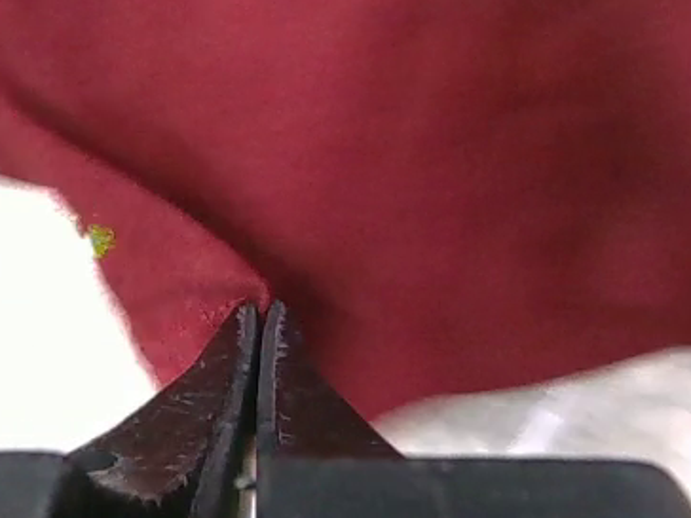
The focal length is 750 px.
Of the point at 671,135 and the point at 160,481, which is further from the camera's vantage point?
the point at 671,135

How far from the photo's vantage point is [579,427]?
0.192 meters

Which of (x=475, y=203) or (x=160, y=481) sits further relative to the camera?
(x=475, y=203)

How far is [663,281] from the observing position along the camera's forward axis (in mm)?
178

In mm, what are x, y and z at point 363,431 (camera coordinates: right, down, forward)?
(2, 20, 87)

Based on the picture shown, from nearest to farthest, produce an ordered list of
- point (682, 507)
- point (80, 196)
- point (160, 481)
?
point (682, 507) → point (160, 481) → point (80, 196)

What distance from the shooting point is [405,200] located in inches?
6.67

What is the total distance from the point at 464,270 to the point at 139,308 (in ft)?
0.251

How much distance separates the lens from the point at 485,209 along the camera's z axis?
17.3 centimetres

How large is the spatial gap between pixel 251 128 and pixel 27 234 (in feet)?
0.202

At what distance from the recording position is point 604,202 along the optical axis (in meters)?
0.174

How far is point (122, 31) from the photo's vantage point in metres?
0.159

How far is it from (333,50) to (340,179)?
0.028 meters

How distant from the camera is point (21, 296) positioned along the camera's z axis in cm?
17.8

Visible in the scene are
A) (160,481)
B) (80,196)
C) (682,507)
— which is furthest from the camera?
(80,196)

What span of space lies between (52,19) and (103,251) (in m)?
0.053

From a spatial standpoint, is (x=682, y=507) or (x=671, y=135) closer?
(x=682, y=507)

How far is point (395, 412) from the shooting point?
0.604 feet

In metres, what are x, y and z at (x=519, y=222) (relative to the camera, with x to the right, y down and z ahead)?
(0.040, -0.008, 0.174)

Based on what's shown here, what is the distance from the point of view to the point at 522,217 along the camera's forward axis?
0.571 ft

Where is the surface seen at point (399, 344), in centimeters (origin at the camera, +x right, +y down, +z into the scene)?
(1.3, 2.0, 17.9)

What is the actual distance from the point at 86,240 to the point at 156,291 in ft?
0.071

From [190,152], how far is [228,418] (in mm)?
88
